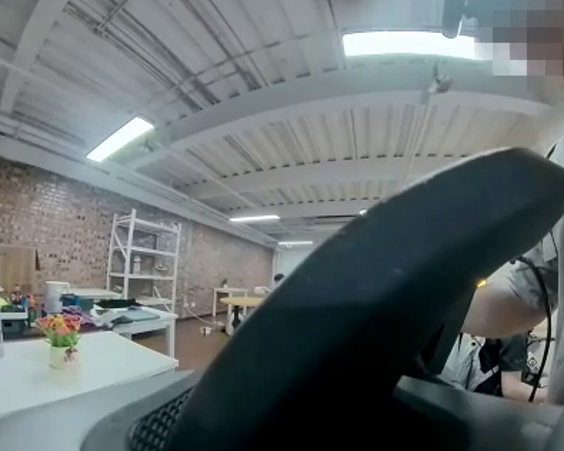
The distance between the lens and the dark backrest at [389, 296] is 6.2 centimetres.
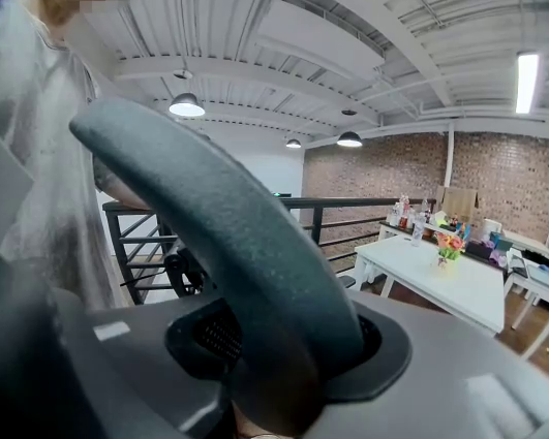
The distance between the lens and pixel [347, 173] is 438.1 centimetres.
